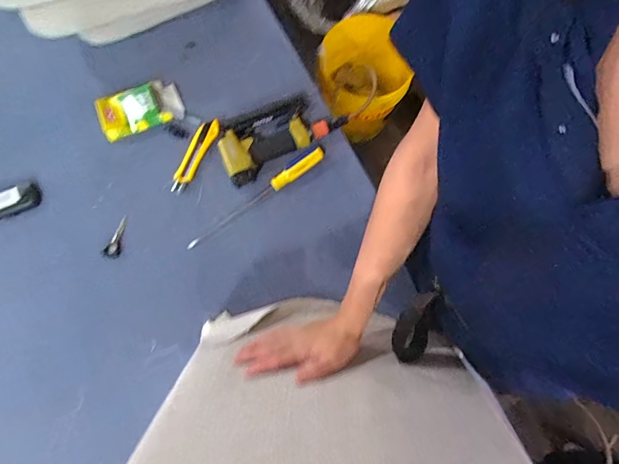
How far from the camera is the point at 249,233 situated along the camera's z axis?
29.04 inches

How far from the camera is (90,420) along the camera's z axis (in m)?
0.647

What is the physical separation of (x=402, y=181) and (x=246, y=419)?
34.9 cm

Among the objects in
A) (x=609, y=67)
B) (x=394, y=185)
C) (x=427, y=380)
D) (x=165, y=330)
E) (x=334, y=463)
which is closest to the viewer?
(x=609, y=67)

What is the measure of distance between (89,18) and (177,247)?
46.2 centimetres

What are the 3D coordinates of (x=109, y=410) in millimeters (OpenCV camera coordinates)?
(-338, 303, 653)

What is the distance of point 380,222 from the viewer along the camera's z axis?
51.1 centimetres

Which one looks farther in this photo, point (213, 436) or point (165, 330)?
point (165, 330)

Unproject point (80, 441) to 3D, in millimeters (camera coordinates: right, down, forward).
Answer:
(-383, 351, 644)

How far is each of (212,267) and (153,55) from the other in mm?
466

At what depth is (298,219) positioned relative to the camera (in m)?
0.754

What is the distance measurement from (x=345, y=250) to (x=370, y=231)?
0.752 ft

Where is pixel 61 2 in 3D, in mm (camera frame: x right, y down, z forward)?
(-448, -414, 695)

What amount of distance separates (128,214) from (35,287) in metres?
0.213

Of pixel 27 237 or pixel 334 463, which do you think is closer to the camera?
pixel 334 463

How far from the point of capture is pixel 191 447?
432 millimetres

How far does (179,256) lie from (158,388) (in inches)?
9.23

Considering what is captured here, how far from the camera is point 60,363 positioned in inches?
26.31

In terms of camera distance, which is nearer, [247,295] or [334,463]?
[334,463]

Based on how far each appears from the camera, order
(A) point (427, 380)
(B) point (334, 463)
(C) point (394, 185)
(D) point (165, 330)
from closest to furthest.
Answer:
1. (B) point (334, 463)
2. (C) point (394, 185)
3. (A) point (427, 380)
4. (D) point (165, 330)

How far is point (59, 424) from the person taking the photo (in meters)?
0.650

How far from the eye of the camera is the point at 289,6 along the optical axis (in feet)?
5.608

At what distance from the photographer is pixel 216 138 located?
77.3 cm
